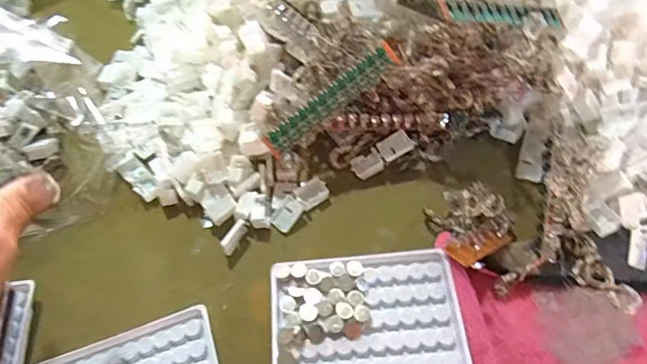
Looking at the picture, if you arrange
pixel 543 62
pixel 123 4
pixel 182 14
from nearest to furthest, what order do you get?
pixel 543 62 < pixel 182 14 < pixel 123 4

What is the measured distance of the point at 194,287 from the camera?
38.2 centimetres

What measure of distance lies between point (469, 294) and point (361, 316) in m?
0.079

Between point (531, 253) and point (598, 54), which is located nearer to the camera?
point (531, 253)

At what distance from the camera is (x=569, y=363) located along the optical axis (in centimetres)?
33.1

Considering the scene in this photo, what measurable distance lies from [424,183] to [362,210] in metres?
0.062

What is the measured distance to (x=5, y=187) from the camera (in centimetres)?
27.2

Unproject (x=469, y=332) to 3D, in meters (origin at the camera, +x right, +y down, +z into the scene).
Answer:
(0.100, 0.103, 0.328)

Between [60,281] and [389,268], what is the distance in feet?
0.853

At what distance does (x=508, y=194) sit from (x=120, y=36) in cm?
45.0

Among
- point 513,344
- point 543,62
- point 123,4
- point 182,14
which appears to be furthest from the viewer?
point 123,4

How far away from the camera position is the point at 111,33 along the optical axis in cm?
55.1

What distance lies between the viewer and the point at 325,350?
32.3 cm

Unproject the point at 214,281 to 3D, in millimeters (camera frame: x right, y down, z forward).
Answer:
(-86, 79, 383)

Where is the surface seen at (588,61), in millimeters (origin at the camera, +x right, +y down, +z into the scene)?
(227, -103, 405)

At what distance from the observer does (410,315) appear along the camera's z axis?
0.334 m

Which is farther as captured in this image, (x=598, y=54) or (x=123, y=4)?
(x=123, y=4)

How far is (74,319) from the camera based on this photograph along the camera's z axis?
1.224ft

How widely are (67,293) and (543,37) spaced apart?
45.0cm

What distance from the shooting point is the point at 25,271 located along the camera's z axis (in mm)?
385

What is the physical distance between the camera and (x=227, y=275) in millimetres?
384

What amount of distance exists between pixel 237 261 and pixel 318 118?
13.4 centimetres

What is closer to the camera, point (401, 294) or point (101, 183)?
point (401, 294)
